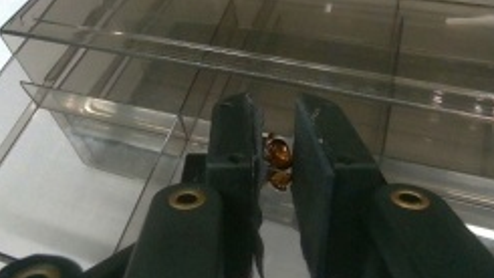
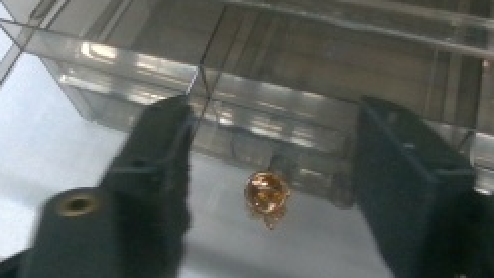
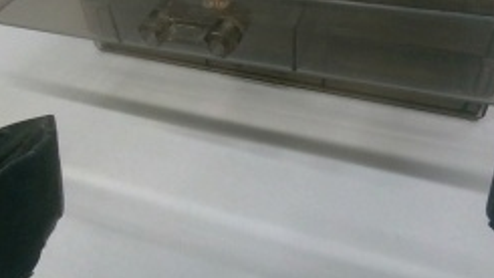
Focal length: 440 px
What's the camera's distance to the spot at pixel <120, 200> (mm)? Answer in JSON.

{"estimate_mm": 202}

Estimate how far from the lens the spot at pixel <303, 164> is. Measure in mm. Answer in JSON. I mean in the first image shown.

{"estimate_mm": 91}

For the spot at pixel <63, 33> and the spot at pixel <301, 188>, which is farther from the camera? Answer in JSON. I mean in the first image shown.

{"estimate": "spot at pixel <63, 33>"}

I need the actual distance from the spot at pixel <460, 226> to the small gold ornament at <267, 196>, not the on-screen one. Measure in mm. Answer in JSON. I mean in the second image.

{"estimate_mm": 50}

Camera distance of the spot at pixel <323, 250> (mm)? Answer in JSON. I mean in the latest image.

{"estimate_mm": 181}

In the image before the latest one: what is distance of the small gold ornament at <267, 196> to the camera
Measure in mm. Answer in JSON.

{"estimate_mm": 115}

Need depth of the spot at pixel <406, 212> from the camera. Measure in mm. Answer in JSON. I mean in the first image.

{"estimate_mm": 69}

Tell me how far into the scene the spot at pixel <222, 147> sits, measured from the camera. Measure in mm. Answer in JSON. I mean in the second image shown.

{"estimate_mm": 201}

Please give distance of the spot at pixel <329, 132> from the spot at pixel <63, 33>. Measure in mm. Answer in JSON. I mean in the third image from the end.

{"estimate_mm": 126}

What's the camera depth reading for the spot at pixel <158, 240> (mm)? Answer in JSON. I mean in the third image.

{"estimate_mm": 187}

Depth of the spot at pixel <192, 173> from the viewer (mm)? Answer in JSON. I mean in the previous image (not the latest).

{"estimate_mm": 204}

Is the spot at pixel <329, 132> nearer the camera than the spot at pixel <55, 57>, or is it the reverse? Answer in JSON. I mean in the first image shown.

{"estimate": "spot at pixel <329, 132>"}

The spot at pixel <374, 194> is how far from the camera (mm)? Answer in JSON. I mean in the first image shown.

{"estimate_mm": 75}

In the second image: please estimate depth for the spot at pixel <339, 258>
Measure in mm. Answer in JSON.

{"estimate_mm": 183}

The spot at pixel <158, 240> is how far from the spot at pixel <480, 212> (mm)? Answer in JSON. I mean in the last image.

{"estimate_mm": 137}

